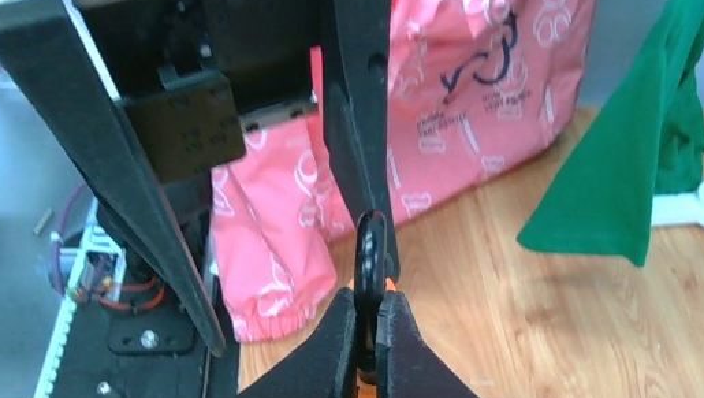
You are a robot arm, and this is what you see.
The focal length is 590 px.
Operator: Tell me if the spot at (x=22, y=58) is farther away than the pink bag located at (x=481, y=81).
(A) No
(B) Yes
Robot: A
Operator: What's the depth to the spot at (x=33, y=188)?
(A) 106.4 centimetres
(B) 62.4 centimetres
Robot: B
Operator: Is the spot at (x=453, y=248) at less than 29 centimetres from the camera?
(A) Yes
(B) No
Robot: B
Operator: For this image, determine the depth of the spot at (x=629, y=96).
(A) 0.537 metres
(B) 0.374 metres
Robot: B
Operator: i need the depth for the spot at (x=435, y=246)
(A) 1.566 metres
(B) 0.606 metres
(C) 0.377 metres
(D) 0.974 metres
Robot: B
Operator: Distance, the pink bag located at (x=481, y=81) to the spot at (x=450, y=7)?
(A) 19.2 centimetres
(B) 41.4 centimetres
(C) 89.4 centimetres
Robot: A
